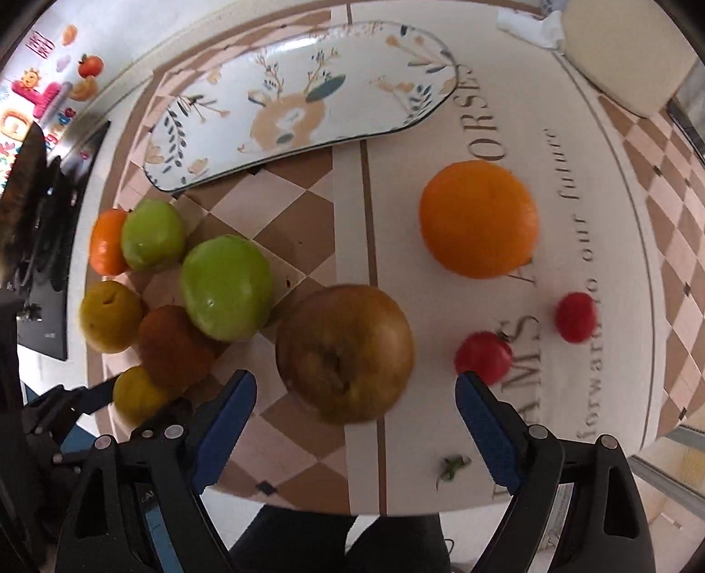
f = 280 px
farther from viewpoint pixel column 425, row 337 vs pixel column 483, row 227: pixel column 425, row 337
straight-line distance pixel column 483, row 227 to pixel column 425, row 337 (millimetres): 70
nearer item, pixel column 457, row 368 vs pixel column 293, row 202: pixel column 457, row 368
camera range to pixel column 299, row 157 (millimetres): 184
